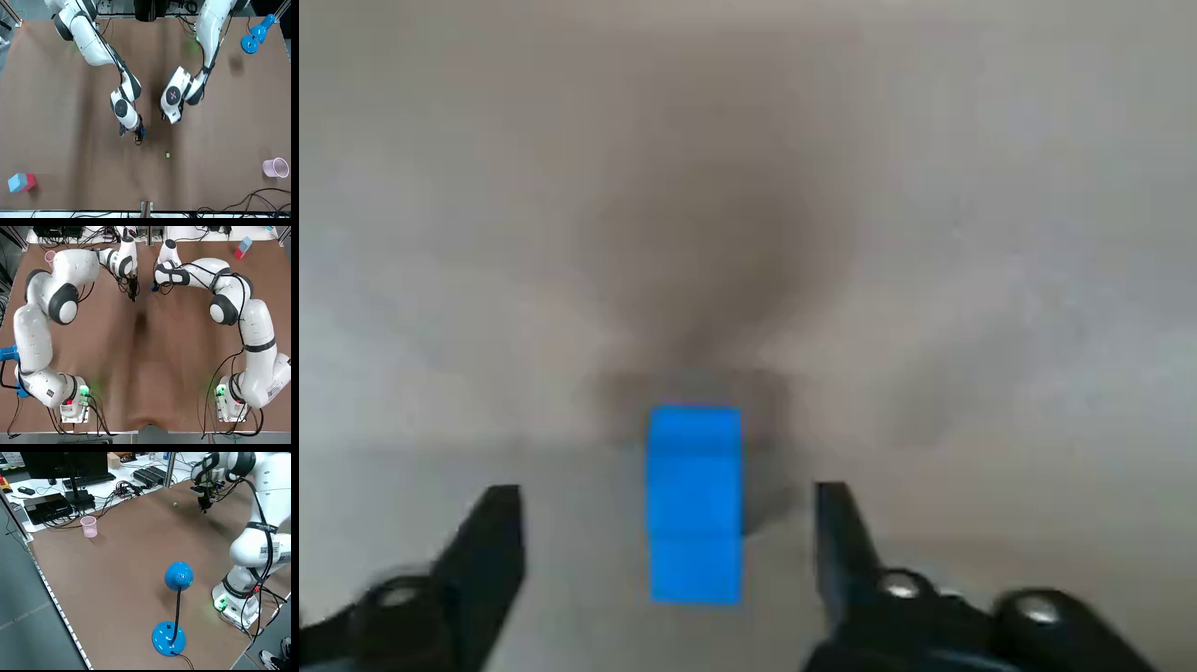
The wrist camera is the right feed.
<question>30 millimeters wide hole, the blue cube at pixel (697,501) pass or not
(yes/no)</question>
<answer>yes</answer>
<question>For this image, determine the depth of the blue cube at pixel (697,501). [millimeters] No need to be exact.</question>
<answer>137 millimeters</answer>
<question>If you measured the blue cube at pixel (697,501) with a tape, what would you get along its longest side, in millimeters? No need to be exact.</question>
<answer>41 millimeters</answer>
